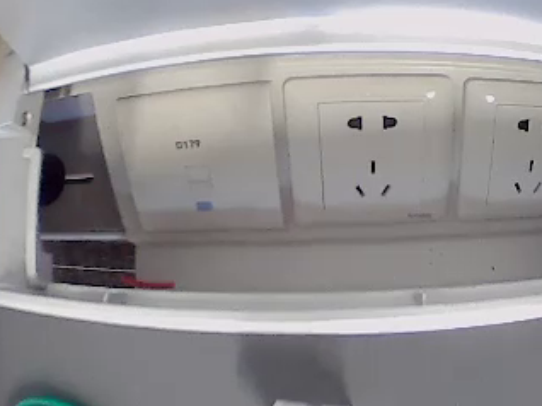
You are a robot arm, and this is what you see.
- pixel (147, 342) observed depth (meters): 0.144
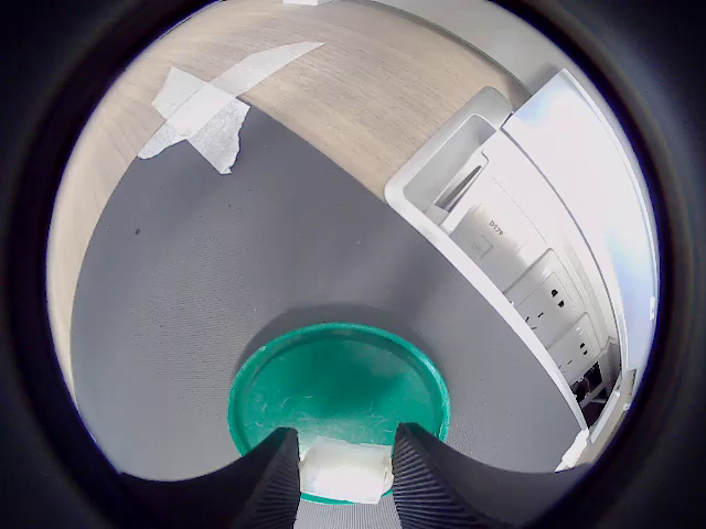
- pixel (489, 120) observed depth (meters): 0.128
